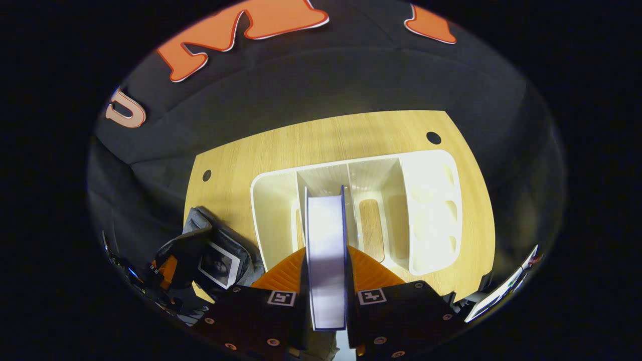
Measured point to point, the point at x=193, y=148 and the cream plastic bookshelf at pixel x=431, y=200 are 85.7 centimeters apart.
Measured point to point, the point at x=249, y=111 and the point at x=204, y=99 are 15.5 centimeters apart.
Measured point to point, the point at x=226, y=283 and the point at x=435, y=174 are 61.7 centimeters apart.
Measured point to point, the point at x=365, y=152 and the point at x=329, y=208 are 35.7 centimeters apart.
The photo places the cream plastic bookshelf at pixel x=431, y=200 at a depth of 22.0 centimeters.
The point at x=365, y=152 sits 45.3 centimeters from the camera.
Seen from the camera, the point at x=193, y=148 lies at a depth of 54.2 centimeters.
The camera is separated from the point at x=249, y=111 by 40.8 centimeters.
